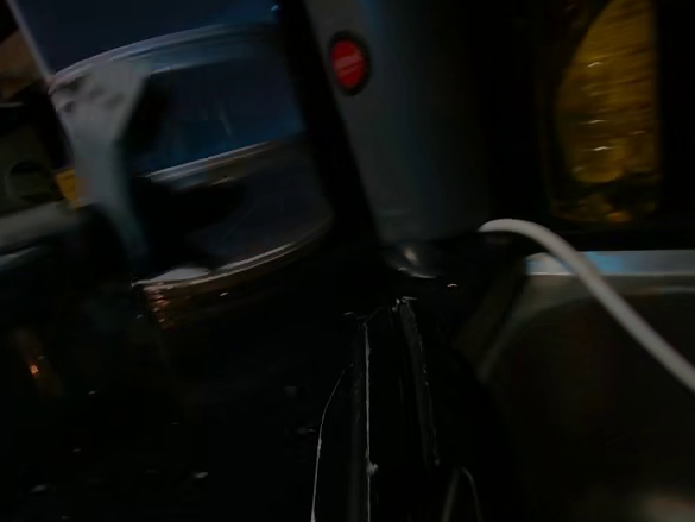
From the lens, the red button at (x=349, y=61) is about 363 mm away.
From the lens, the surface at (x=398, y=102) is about 361 mm away.
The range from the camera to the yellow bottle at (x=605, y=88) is 338 mm.
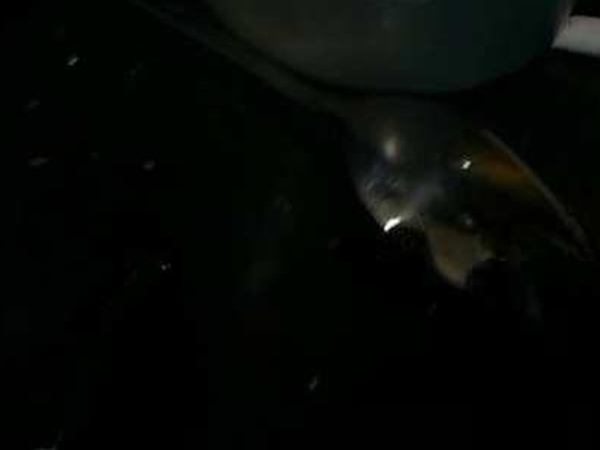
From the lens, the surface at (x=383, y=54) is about 142 mm away.
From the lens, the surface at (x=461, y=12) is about 133 mm away.
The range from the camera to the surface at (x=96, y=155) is 139 mm.
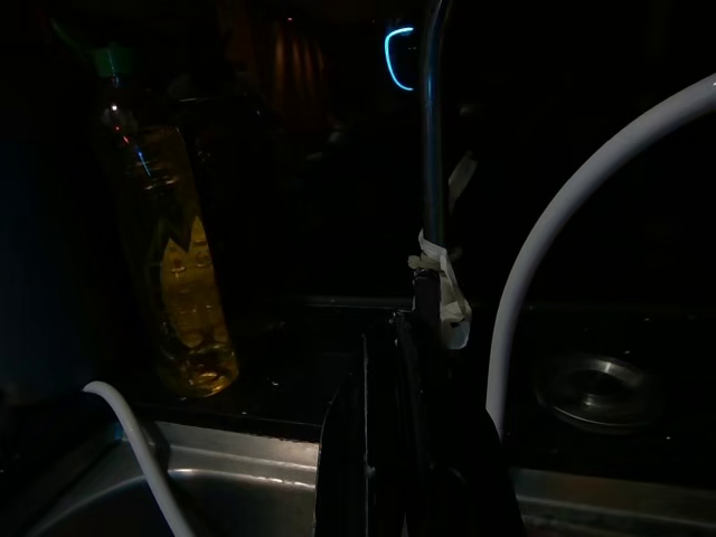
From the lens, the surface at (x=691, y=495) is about 242 mm away.
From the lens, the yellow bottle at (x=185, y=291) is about 341 mm away.
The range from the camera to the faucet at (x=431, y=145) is 257 mm.
